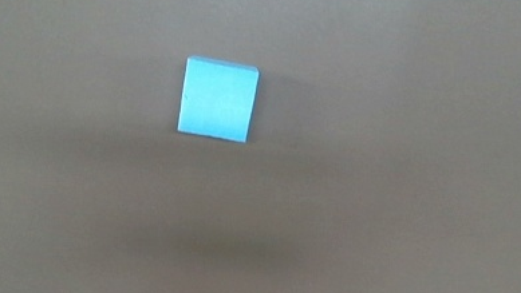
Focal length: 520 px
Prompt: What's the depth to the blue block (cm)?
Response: 44.0 cm

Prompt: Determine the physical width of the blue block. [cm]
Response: 6.0 cm

